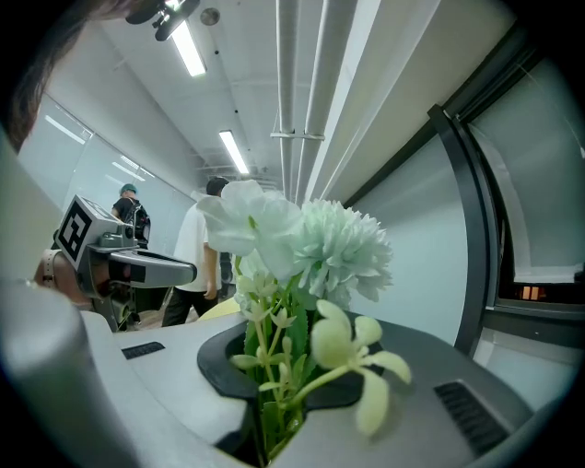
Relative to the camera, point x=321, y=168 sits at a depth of 140.3 cm.
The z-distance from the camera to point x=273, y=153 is 275.9 cm.
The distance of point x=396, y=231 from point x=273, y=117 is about 242.7 cm.
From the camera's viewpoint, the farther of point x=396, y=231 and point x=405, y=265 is point x=396, y=231.
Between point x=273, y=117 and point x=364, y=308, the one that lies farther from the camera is point x=273, y=117.
